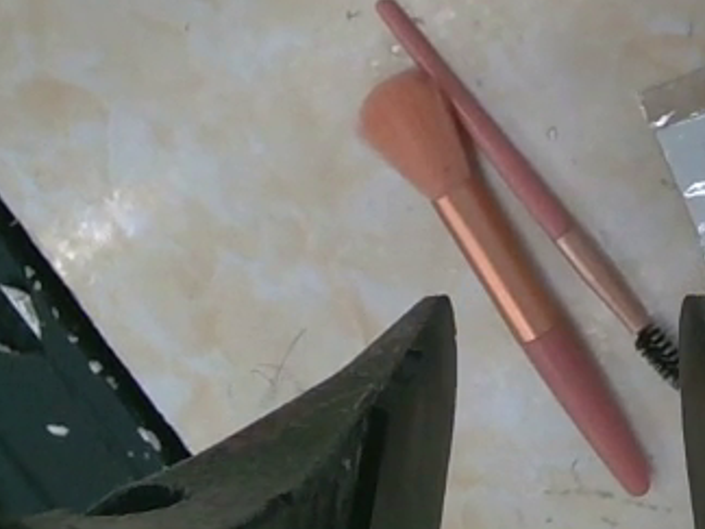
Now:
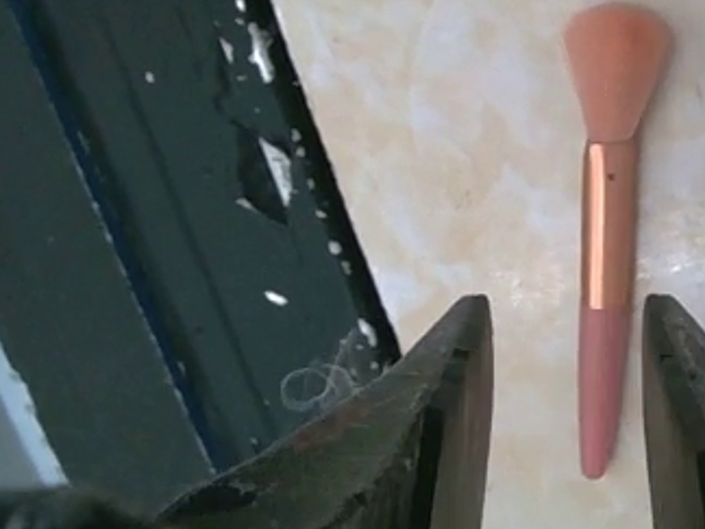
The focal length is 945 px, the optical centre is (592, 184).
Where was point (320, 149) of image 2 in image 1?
[55, 277]
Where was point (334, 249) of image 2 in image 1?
[95, 368]
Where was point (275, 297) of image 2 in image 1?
[57, 429]
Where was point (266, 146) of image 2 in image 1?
[6, 289]
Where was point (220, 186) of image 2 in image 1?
out of view
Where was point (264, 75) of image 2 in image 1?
out of view
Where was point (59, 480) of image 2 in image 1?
out of view
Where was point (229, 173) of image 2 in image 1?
out of view
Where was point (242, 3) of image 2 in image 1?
out of view
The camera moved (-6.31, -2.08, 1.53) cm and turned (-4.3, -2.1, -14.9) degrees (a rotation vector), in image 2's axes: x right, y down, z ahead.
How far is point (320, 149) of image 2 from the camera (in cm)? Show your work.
In image 1: (55, 277)
Lens distortion: small
With the camera's turn undone = (55, 277) rotated by (4.3, 2.1, 14.9) degrees = (102, 72)
Shift in x = 102 - 320 = -218 px
Pixels from centre = 102 - 592 = -490 px
Depth = (focal length · move right - pixels from centre · move ahead) / shift = (945 · (-6.31) - (-490) · 1.53) / (-218) = (-5962.95 - (-749.7)) / (-218) = -5213.25 / (-218) = 23.9 cm
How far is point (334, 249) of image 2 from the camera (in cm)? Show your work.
In image 1: (95, 368)
Lens distortion: small
With the camera's turn undone = (95, 368) rotated by (4.3, 2.1, 14.9) degrees = (121, 168)
Shift in x = 121 - 334 = -213 px
Pixels from centre = 121 - 592 = -471 px
Depth = (focal length · move right - pixels from centre · move ahead) / shift = (945 · (-6.31) - (-471) · 1.53) / (-213) = (-5962.95 - (-720.63)) / (-213) = -5242.32 / (-213) = 24.6 cm
